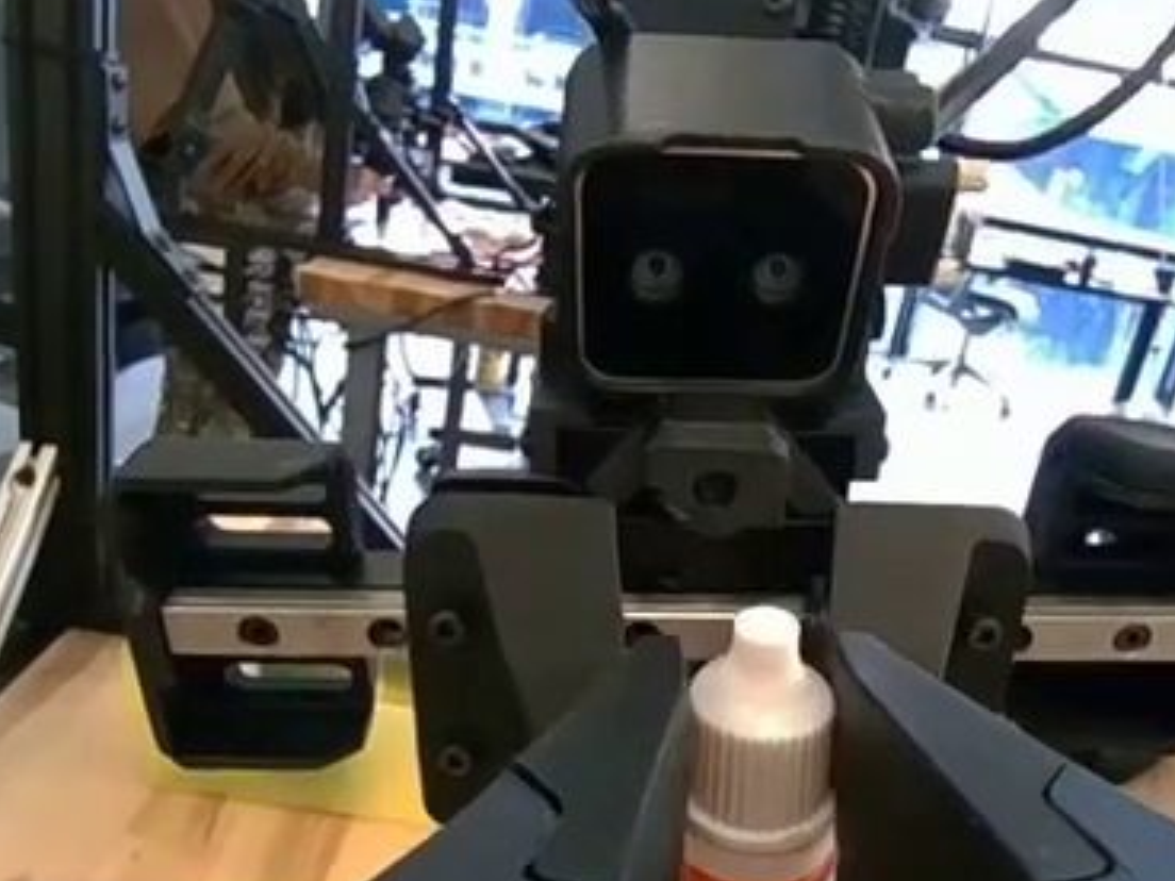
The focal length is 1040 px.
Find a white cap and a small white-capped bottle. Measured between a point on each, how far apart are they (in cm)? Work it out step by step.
White cap: pixel (758, 694), depth ~ 9.6 cm
Small white-capped bottle: pixel (758, 834), depth ~ 9.9 cm
Difference across the image ~ 1.4 cm
Depth difference = 9.9 - 9.6 = 0.3 cm
Straight-line distance = sqrt(difference across the image**2 + depth difference**2) = sqrt(1.4**2 + 0.3**2) = 1.4 cm
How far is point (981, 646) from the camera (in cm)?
14.7
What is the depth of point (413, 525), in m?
0.14
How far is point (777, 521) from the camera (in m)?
0.16
